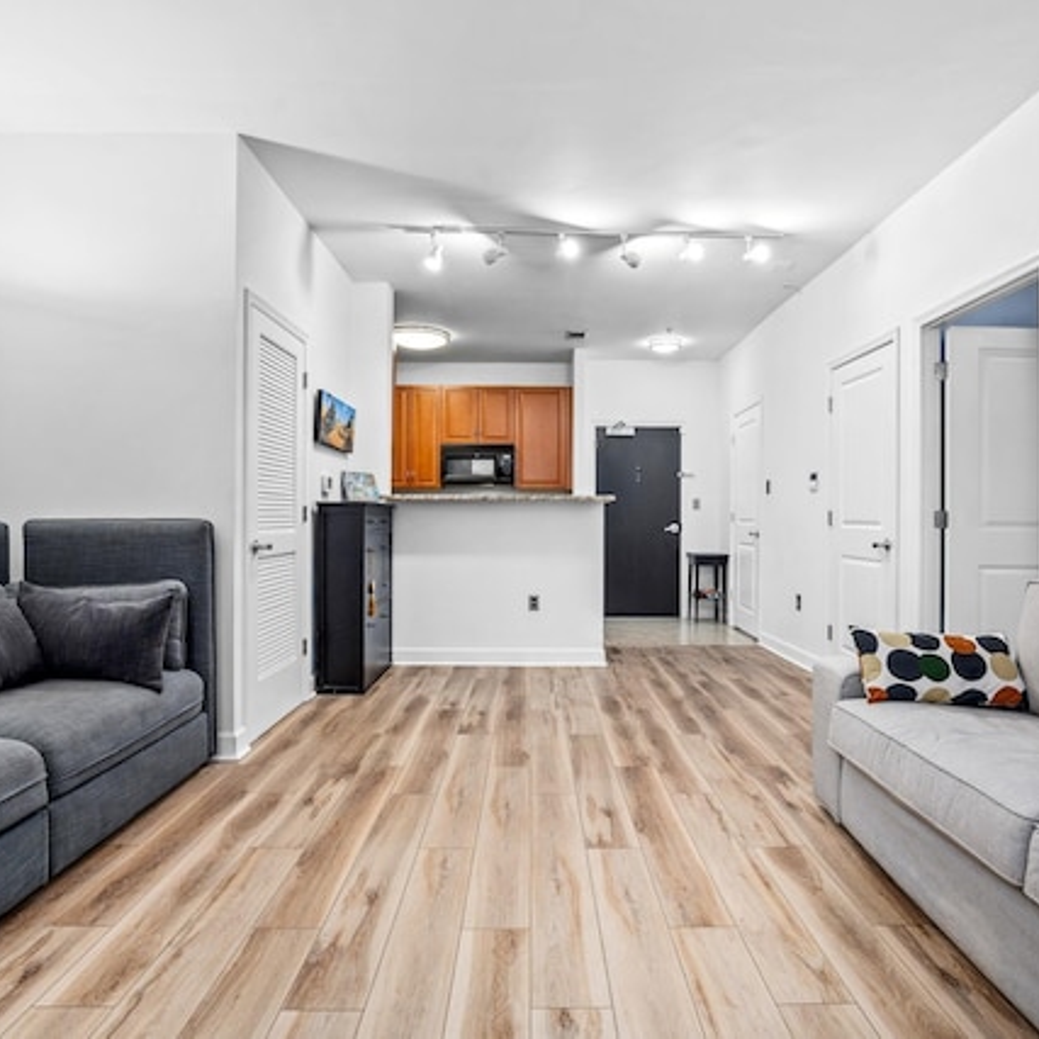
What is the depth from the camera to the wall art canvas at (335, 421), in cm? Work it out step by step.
Edges: (335, 394), (335, 451)
Real size across the line of sight ≈ 34.7 cm
Size in pixels = 451 - 394 = 57 px
Focal length ≈ 710 px
Distance = focal length · real size / size in pixels = 710 · 34.7 / 57 = 432.2 cm
